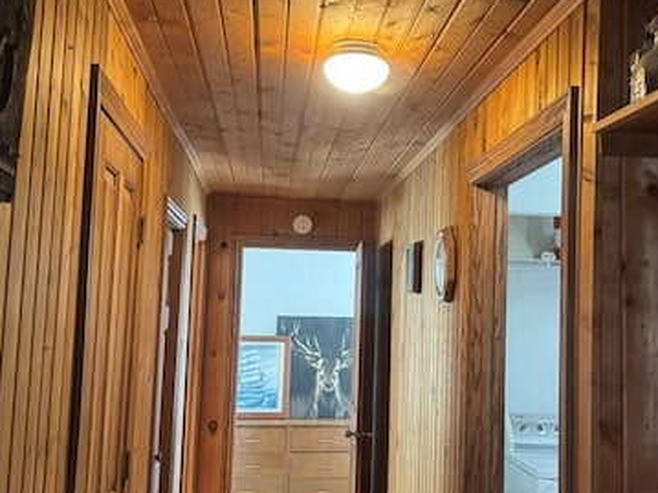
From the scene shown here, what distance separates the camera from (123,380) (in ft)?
8.21

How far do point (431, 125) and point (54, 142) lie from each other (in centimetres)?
186

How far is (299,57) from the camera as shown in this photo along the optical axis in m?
2.32

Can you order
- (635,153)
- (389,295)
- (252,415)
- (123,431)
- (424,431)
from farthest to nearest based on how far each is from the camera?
(252,415)
(389,295)
(424,431)
(123,431)
(635,153)

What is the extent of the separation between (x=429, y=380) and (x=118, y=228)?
5.29 feet

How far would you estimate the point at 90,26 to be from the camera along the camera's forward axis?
5.81ft

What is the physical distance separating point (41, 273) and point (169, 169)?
1.80m

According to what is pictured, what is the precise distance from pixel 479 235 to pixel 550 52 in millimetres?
841

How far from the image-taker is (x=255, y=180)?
4657 millimetres

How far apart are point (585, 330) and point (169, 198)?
82.8 inches

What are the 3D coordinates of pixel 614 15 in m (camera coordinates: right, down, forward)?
(0.64, -0.51, 1.61)

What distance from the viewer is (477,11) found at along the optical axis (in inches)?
74.6

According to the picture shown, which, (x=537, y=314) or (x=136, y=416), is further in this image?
(x=537, y=314)

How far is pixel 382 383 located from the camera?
451 cm

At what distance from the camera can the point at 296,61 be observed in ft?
7.74

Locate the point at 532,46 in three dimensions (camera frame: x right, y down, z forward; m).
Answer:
(0.57, -0.56, 2.04)

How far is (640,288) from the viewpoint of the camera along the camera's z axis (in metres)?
1.55

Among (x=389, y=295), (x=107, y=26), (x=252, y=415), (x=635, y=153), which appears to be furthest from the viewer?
(x=252, y=415)

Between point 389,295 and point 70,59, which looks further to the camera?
point 389,295

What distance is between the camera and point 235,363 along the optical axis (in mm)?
5158

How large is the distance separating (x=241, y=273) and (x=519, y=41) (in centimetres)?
345

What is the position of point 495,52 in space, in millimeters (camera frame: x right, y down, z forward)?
(496, -577, 2175)

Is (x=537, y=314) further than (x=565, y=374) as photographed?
Yes
